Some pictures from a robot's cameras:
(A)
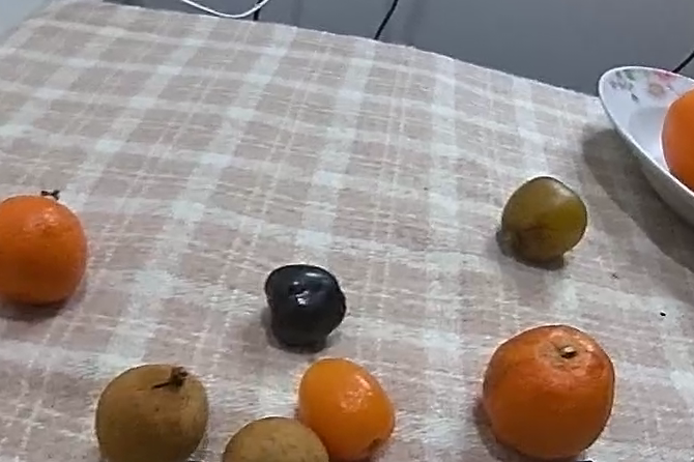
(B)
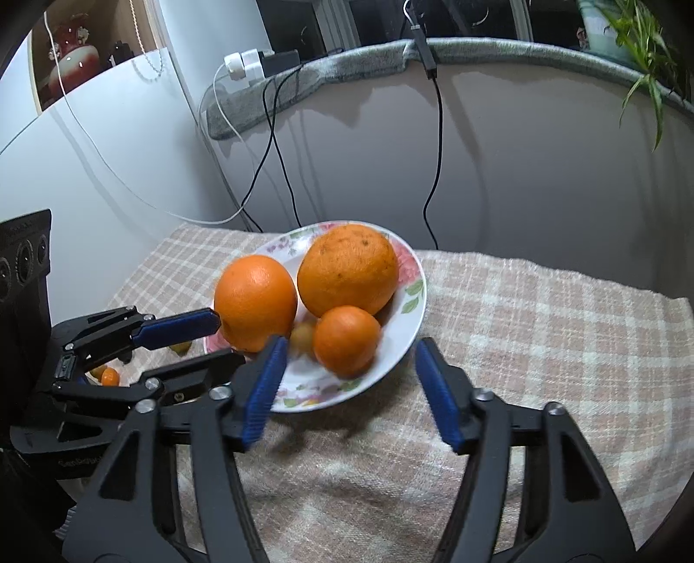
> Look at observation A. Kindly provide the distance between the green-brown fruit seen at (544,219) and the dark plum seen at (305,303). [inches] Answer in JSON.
{"estimate_in": 4.1}
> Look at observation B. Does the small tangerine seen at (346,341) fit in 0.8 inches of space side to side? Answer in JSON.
{"estimate": false}
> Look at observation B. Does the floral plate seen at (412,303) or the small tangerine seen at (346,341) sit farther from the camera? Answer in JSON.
{"estimate": "floral plate"}
